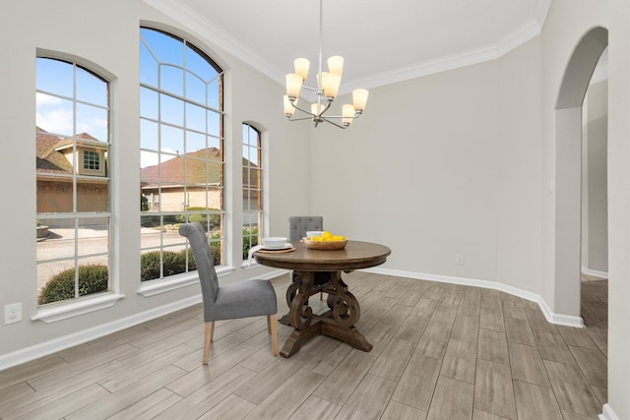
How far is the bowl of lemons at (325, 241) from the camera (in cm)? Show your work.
Endpoints: (303, 240), (347, 240)
Actual span ≈ 35.2 cm
Span in pixels = 347 - 303 = 44 px
Focal length ≈ 280 px
Distance from the camera = focal length * actual span / span in pixels = 280 * 35.2 / 44 = 224.0 cm
